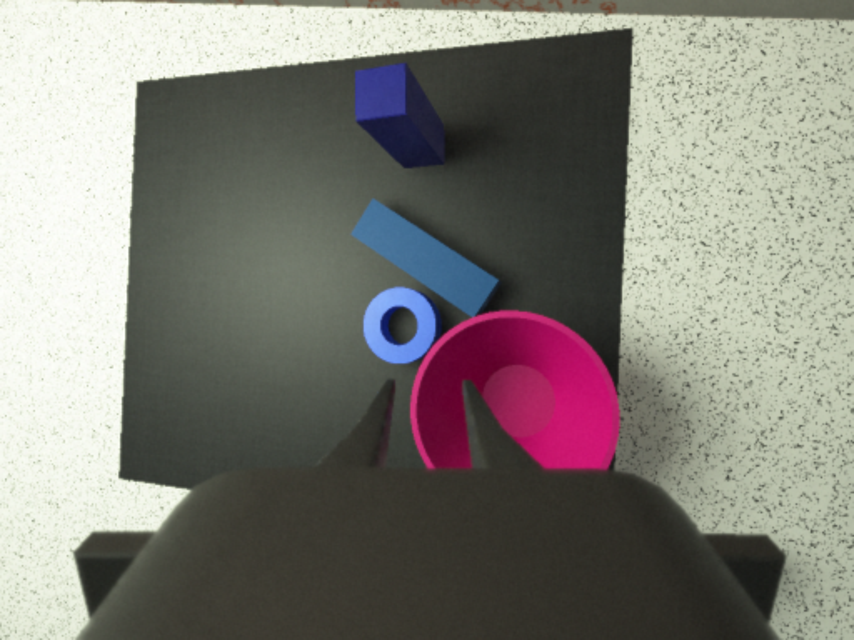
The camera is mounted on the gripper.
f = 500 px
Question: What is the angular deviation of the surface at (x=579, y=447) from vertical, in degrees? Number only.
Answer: 30

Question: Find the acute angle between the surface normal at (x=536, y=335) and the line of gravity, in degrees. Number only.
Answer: 60

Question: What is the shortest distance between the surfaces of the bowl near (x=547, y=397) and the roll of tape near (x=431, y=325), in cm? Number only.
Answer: 3.3

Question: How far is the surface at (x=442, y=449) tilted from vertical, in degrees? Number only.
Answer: 29

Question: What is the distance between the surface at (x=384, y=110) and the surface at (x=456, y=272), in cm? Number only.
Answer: 12.9

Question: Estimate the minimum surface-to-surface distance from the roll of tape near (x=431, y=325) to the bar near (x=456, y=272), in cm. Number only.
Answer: 0.8

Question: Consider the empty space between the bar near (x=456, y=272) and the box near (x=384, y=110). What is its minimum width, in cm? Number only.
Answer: 3.5

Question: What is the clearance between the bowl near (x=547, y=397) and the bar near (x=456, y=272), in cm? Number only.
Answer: 2.6

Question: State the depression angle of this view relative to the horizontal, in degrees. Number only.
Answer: 74

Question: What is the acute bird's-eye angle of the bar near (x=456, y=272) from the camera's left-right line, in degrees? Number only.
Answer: 34

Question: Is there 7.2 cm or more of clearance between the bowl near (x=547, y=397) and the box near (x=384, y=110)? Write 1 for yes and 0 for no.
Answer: 1

